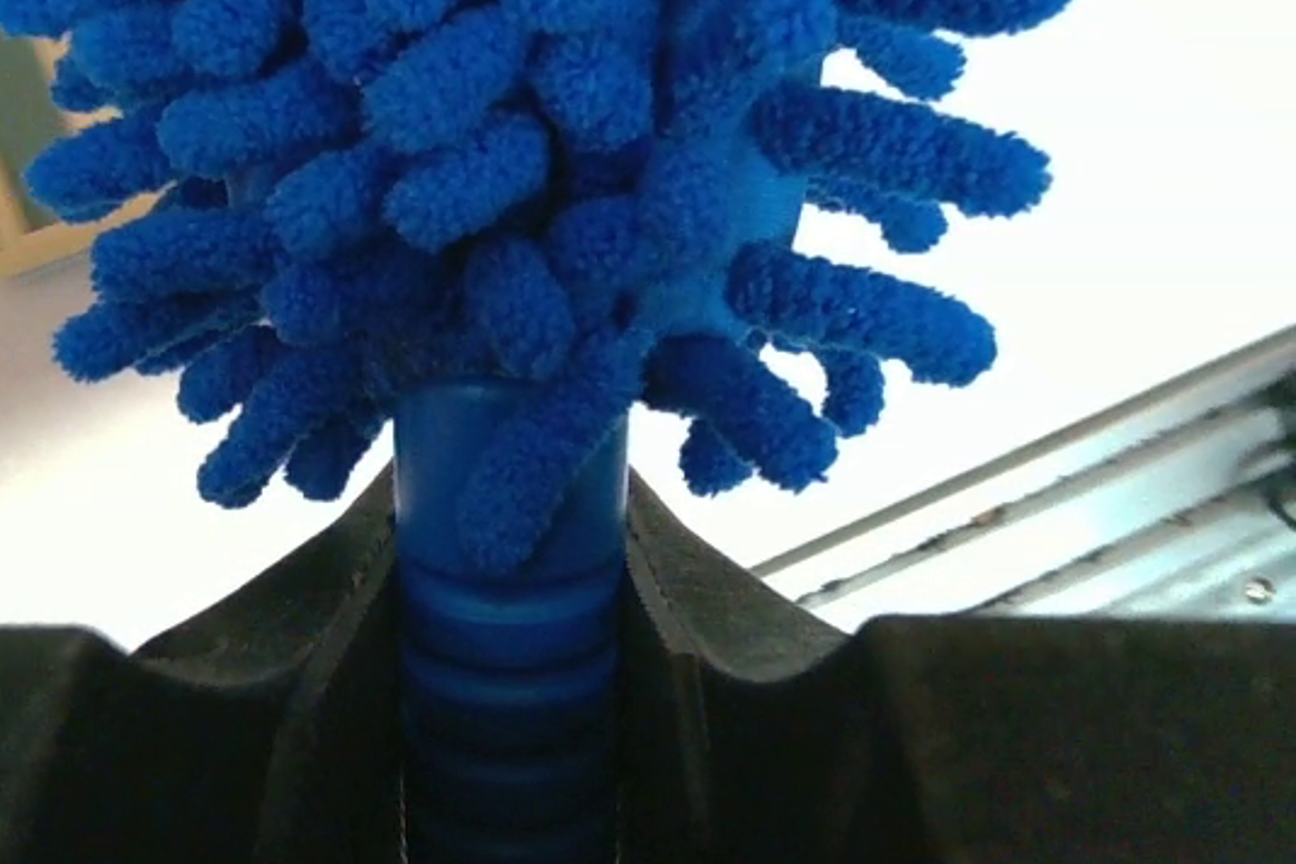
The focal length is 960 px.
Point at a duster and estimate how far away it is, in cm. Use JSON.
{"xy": [496, 134], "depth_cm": 7.7}
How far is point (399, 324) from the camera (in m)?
0.085
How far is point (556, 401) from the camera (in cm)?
8.4
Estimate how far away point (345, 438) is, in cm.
10.1
